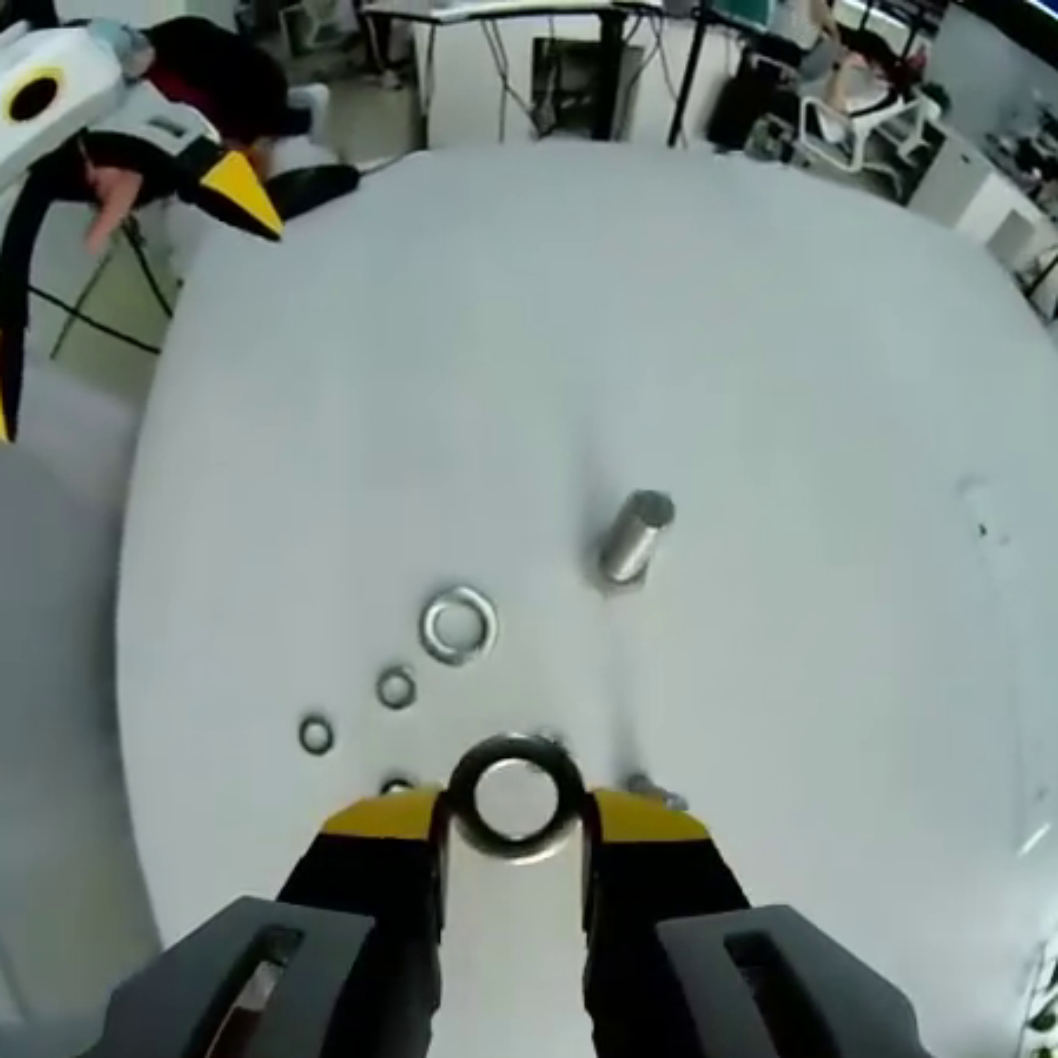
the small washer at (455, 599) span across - 37 millimeters
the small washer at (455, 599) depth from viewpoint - 231 millimeters
